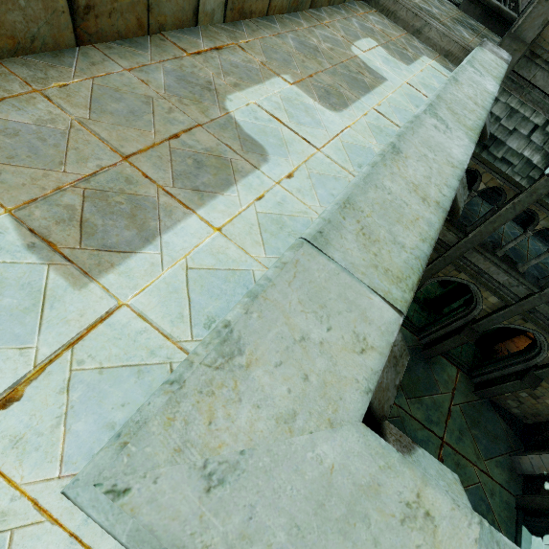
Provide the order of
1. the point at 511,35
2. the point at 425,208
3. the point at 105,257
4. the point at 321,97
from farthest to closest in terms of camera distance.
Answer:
the point at 511,35 > the point at 321,97 > the point at 425,208 > the point at 105,257

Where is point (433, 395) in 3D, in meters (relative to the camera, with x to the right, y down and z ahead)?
(7.51, 5.70, 13.97)

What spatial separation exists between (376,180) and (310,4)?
227 inches

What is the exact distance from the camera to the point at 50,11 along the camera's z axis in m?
2.88

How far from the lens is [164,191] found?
8.48 ft

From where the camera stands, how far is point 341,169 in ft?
11.8

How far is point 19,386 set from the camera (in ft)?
5.18

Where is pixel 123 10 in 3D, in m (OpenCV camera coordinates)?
(-1.57, -2.75, 3.37)

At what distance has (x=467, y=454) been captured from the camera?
1285cm

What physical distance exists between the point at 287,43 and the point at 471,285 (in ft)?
37.2

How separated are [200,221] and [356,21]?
714 cm

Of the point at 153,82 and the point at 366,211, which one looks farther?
the point at 153,82

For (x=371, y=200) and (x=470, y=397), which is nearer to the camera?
(x=371, y=200)

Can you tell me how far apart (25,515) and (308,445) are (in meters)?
1.28

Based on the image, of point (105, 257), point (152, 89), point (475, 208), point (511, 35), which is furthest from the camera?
point (475, 208)

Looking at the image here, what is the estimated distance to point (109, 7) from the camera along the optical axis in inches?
128

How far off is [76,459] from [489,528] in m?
1.96

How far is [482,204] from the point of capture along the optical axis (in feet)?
48.2

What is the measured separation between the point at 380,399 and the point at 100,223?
7.74 feet

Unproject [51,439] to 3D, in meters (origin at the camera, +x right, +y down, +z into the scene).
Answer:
(-1.09, 0.81, 1.50)

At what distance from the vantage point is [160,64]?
354 centimetres

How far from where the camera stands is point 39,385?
1605mm

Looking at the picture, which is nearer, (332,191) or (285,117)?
(332,191)
